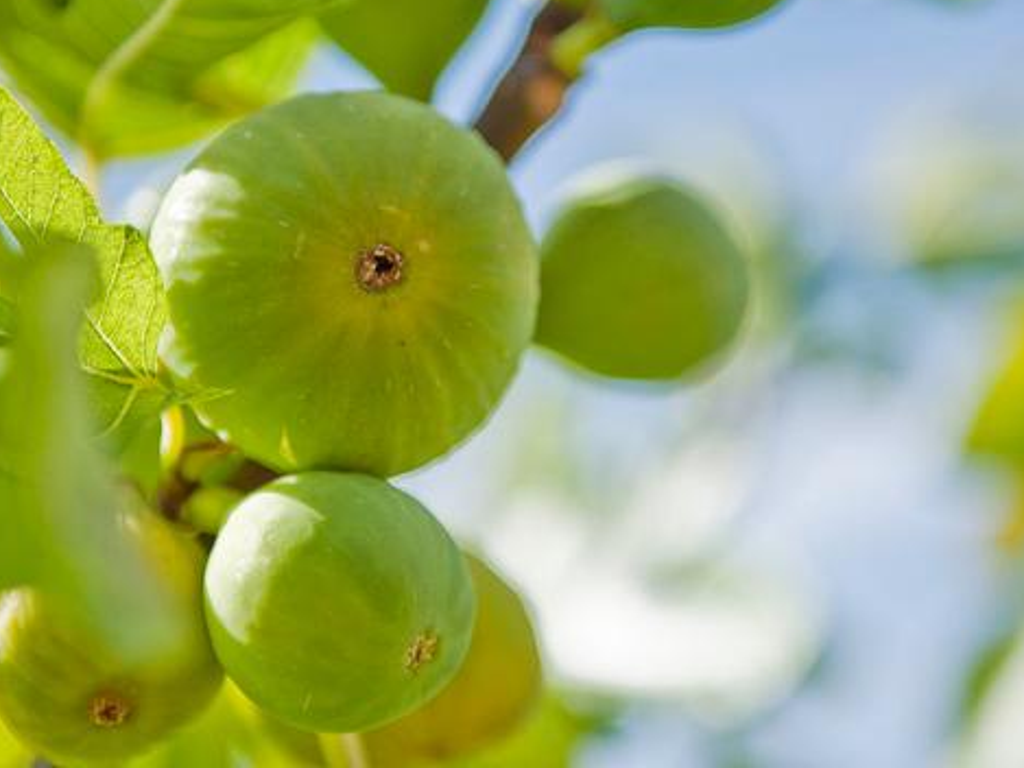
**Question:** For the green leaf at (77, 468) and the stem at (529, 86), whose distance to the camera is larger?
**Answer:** It would be the stem.

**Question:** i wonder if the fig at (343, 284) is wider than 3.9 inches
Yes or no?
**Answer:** No

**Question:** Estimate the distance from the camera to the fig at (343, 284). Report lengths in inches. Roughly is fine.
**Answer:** Estimated at 14 inches.

